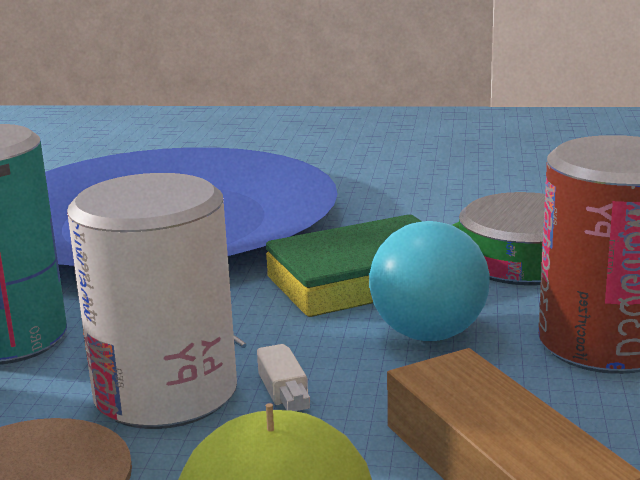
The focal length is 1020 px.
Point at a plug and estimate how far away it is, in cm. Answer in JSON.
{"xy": [283, 377], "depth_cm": 51.1}
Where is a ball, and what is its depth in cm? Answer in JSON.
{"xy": [429, 281], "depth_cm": 53.5}
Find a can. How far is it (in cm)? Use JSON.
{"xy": [154, 298], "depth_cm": 46.7}
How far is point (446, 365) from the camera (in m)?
0.482
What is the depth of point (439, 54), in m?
2.968
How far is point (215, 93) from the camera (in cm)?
318.5
